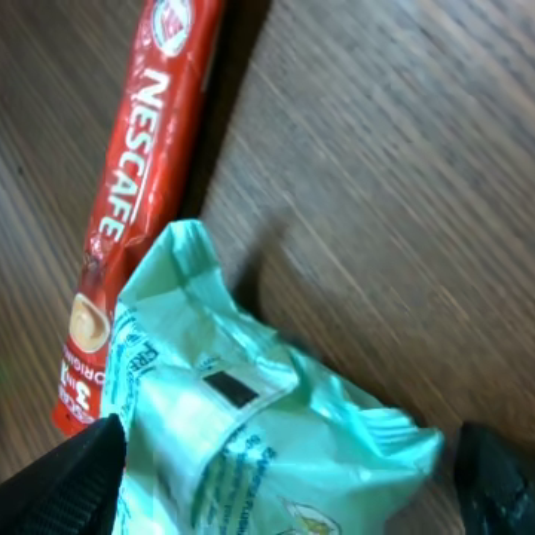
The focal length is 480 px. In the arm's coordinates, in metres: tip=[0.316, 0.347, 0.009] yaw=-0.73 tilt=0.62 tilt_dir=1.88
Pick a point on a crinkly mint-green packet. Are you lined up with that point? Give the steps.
Crinkly mint-green packet: at (265, 431)
Going straight down, the gripper lands at: (290, 442)
Offset right in the image ~ 0.001 m
Offset up in the image ~ 0.006 m
Image right, in the arm's axes = (cos(yaw), sin(yaw)) = (cos(-0.73), sin(-0.73)) = (0.745, -0.667)
Image up, in the arm's axes = (-sin(yaw), cos(yaw)) = (0.667, 0.745)
Move = offset right * image right + offset up * image up = 0.001 * (0.745, -0.667) + 0.006 * (0.667, 0.745) = (0.005, 0.004) m
Target = tip + move = (0.316, 0.347) + (0.005, 0.004) = (0.321, 0.351) m
Length of the move = sqrt(0.005**2 + 0.004**2) = 0.006 m
Lined up (within 0.02 m)? 0.006 < 0.02, so yes
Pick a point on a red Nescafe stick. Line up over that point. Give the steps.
Red Nescafe stick: at (141, 193)
Going straight down, the gripper lands at: (290, 442)
Offset right in the image ~ -0.053 m
Offset up in the image ~ 0.048 m
Image right, in the arm's axes = (cos(yaw), sin(yaw)) = (cos(-0.73), sin(-0.73)) = (0.745, -0.667)
Image up, in the arm's axes = (-sin(yaw), cos(yaw)) = (0.667, 0.745)
Move = offset right * image right + offset up * image up = -0.053 * (0.745, -0.667) + 0.048 * (0.667, 0.745) = (-0.007, 0.071) m
Target = tip + move = (0.316, 0.347) + (-0.007, 0.071) = (0.309, 0.418) m
Length of the move = sqrt((-0.007)**2 + 0.071**2) = 0.071 m
Lined up before moving (within 0.02 m)? 0.071 >= 0.02, so no
